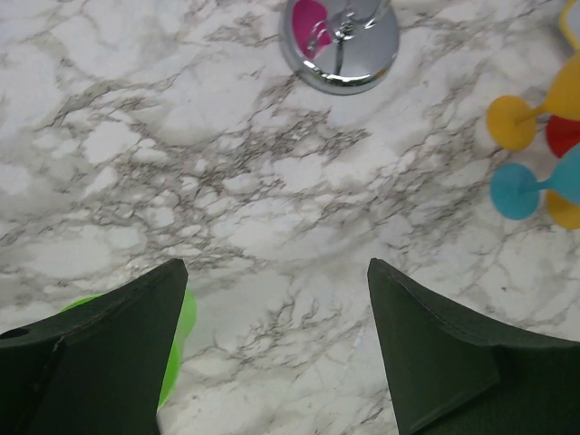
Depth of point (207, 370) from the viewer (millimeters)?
Somewhere near 375 mm.
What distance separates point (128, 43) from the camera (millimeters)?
Close to 387 mm.
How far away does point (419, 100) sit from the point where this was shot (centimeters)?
44.4 cm or so.
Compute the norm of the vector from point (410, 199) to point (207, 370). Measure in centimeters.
Close to 30.3 cm.
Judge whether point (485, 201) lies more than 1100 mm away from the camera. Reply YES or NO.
NO
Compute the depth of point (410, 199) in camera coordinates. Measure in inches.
Somewhere near 17.0 in.
